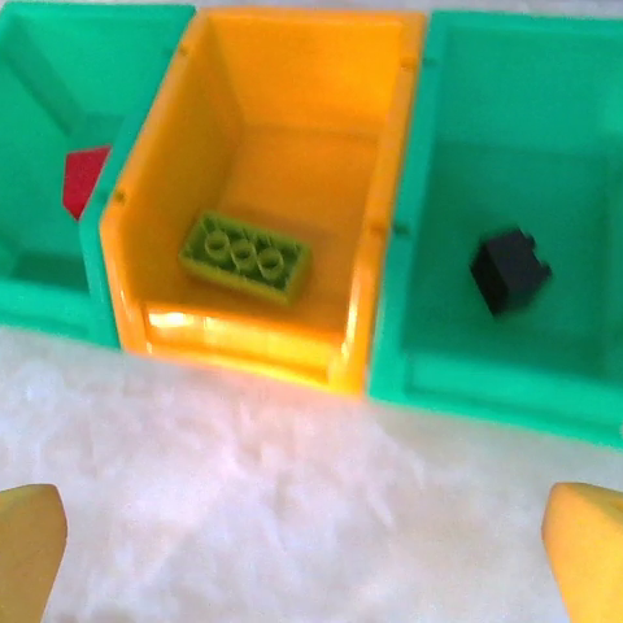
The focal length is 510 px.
Prompt: Is the claim 'the black brick at pixel (x=509, y=270) is not on the right side of the photo' correct?
Response: No

Prompt: Were the lime brick at pixel (x=245, y=257) and the black brick at pixel (x=509, y=270) swapped, would the camera then see the lime brick at pixel (x=245, y=257) to the right or left of the black brick at pixel (x=509, y=270)?
Response: Right

Prompt: With 12 o'clock as straight ahead, which is closer to the direction of the red brick at pixel (x=85, y=179) for a viewer at the camera looking where it looks: 9 o'clock or 3 o'clock?
Response: 9 o'clock

Prompt: Nudging the red brick at pixel (x=85, y=179) sideways with fingers on its left side in the camera's view: toward the gripper or away from the gripper?
Response: Toward the gripper

